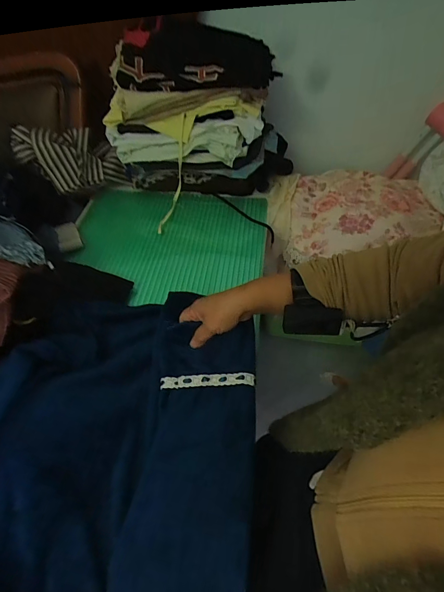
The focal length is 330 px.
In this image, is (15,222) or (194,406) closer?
(194,406)

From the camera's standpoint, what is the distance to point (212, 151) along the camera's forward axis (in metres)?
0.67

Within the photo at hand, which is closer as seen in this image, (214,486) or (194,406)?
(214,486)

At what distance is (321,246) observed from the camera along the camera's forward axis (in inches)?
28.33

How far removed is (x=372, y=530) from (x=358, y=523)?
0.059 ft

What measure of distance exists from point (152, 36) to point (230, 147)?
0.891ft

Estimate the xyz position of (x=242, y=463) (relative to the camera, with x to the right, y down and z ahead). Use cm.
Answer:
(2.5, 20.9, 41.7)

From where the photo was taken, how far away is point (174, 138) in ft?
2.16

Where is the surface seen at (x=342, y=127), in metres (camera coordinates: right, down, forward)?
(0.315, -0.442, 0.875)

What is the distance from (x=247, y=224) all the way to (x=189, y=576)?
0.60m

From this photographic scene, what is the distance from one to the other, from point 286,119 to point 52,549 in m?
0.91

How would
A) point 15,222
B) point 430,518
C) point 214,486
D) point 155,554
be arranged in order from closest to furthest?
point 430,518, point 155,554, point 214,486, point 15,222

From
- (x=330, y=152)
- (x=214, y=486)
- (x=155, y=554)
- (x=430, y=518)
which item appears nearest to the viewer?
(x=430, y=518)

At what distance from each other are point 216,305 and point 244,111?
1.316 feet

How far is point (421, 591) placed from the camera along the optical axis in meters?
0.17

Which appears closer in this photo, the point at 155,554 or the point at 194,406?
the point at 155,554

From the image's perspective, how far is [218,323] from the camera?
0.46m

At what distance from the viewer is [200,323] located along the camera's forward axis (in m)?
0.49

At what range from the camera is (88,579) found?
13.76 inches

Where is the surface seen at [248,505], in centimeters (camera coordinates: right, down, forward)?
(3.0, 24.2, 38.7)

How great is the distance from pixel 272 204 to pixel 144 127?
1.013 feet

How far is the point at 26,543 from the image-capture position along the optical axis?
360 mm

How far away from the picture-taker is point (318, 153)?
1.02 meters
